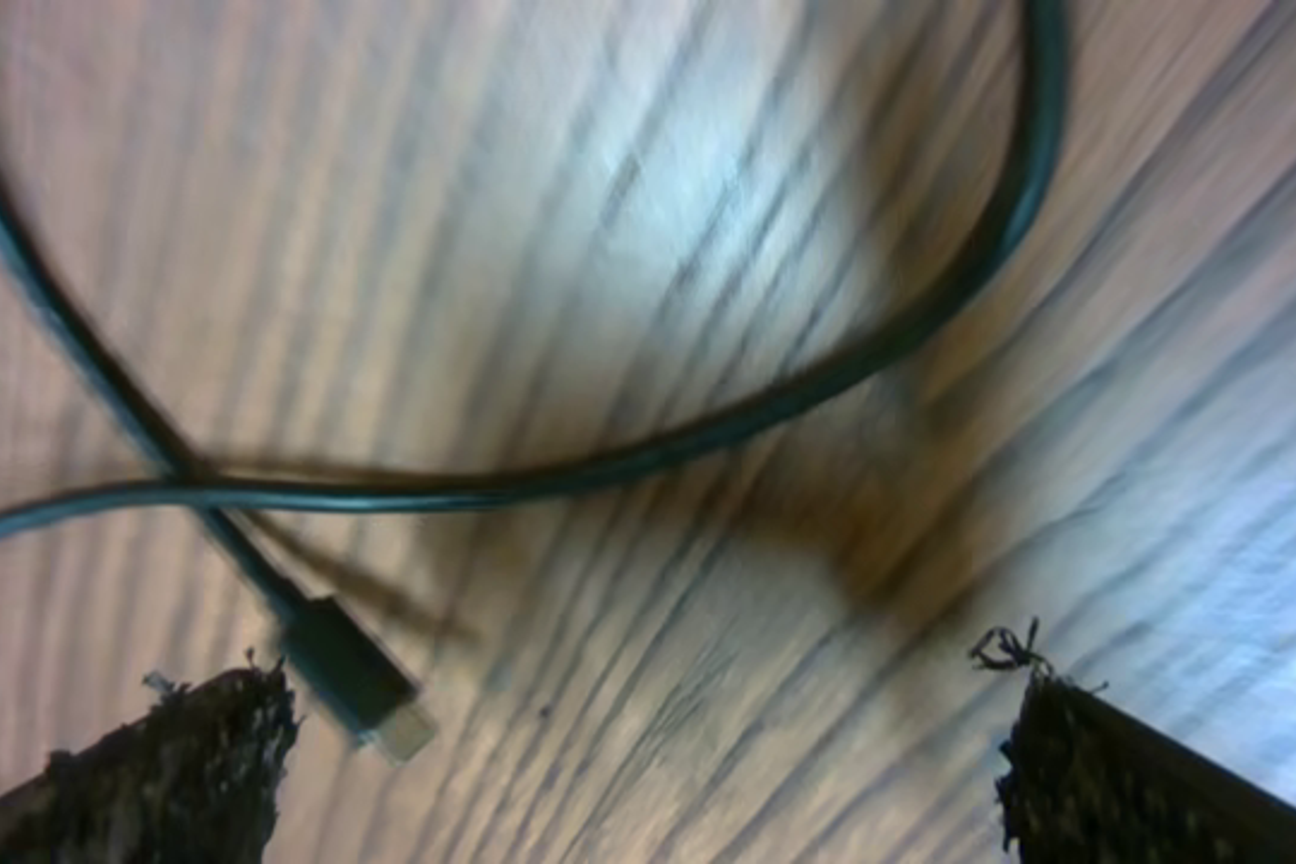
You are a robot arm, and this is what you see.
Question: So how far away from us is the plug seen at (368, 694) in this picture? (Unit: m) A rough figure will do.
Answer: 0.12 m

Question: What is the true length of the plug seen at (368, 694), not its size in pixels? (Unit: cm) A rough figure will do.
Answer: 3 cm

